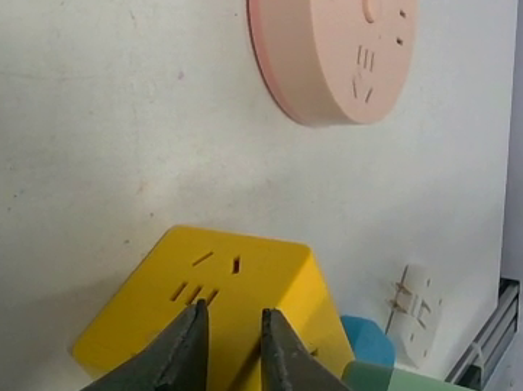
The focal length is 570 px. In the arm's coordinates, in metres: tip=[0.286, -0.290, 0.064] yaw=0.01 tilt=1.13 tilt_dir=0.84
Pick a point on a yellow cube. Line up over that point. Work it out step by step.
Yellow cube: pixel (244, 275)
Spot straight below the gripper: (107, 293)
Offset right in the picture ≈ 0.018 m
Offset up in the picture ≈ 0.008 m
Picture right, in the arm's axes = (cos(yaw), sin(yaw)) = (cos(0.01), sin(0.01)) = (1.000, 0.010)
Picture up, in the arm's axes = (-sin(yaw), cos(yaw)) = (-0.010, 1.000)
Move = offset right × picture right + offset up × picture up = 0.018 × (1.000, 0.010) + 0.008 × (-0.010, 1.000) = (0.018, 0.008) m
Goal = tip + move = (0.286, -0.290) + (0.018, 0.008) = (0.304, -0.282) m
Distance to move = √(0.018² + 0.008²) = 0.01970 m
Lined up to begin with (within 0.02 m)? 0.01970 < 0.02, so yes
